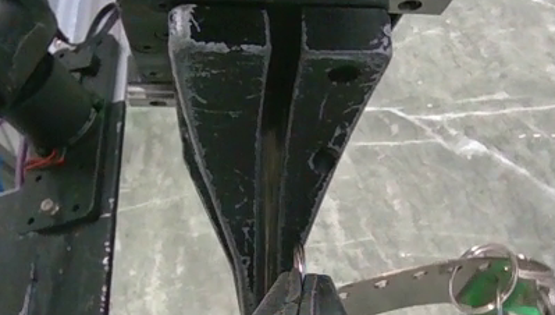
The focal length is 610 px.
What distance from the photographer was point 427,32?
0.451 meters

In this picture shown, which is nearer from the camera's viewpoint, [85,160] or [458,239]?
[458,239]

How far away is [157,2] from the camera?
0.136 meters

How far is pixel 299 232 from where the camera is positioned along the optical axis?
0.180 meters

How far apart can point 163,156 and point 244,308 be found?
0.302 m

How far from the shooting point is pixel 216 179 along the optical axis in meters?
0.168

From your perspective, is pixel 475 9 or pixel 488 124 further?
pixel 475 9

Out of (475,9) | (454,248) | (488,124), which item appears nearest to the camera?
(454,248)

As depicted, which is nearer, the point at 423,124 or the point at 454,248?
the point at 454,248

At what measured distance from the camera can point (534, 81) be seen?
1.282ft

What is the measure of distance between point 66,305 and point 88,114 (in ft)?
0.526

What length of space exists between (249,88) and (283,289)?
0.048 meters

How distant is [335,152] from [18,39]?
0.336 m

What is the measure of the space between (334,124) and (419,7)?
1.41 inches

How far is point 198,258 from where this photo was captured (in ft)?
1.353

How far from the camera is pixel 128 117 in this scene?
522 millimetres

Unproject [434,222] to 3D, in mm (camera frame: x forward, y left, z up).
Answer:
(360, -96, -40)

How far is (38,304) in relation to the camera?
43.7 centimetres

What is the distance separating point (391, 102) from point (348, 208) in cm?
8.7

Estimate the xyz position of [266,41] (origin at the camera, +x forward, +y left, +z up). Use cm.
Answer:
(13.5, 0.2, 2.5)

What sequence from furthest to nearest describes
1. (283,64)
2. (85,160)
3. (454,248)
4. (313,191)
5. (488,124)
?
1. (85,160)
2. (488,124)
3. (454,248)
4. (313,191)
5. (283,64)

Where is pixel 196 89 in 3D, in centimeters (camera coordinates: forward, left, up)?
(14.5, 1.8, 1.5)

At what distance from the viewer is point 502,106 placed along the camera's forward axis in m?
0.390
